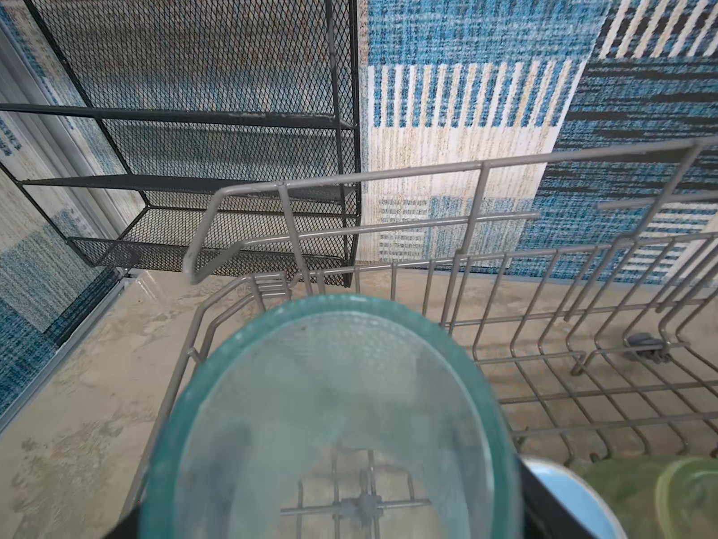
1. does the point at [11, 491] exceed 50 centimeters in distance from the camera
no
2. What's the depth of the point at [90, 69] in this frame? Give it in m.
Estimated at 0.330 meters.
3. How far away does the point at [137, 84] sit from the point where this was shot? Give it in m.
It's roughly 0.344 meters from the lens.
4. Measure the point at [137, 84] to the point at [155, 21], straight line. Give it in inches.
They're about 2.9 inches apart.
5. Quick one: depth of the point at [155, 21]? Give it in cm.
Depth: 30.2 centimeters.
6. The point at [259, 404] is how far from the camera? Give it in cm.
It's roughly 6.1 centimeters from the lens.
